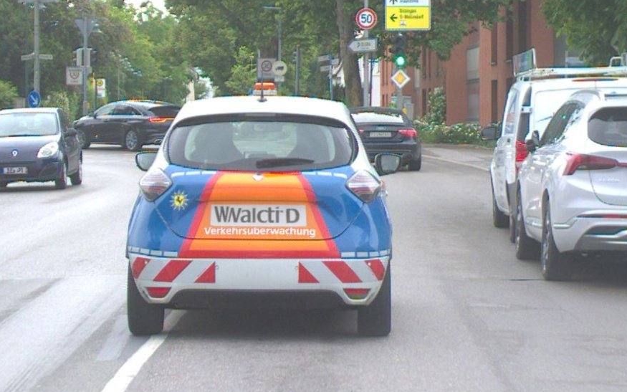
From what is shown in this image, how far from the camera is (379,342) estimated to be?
15.3 metres

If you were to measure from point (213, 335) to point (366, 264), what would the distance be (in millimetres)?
1152

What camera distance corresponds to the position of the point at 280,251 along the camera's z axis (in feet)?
48.8

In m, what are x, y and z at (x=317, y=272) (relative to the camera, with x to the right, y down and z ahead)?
(0.02, 0.46, 14.91)

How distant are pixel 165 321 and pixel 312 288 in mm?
1029

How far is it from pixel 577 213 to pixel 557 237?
9.88ft

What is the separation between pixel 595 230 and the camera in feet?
69.1

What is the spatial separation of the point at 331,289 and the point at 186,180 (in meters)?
1.11

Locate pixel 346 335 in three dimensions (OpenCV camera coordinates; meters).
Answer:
(0.21, 0.87, 15.61)

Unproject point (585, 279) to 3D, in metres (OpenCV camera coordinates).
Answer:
(2.41, 0.73, 21.78)

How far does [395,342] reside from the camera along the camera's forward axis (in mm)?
15318

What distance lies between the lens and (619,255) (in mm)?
21668

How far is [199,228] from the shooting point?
48.7ft

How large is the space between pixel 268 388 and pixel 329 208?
7.12 ft

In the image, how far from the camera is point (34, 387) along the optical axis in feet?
43.6

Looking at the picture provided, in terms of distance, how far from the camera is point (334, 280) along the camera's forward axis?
1492 cm

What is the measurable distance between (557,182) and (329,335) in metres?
7.56

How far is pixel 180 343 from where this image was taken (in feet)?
50.2
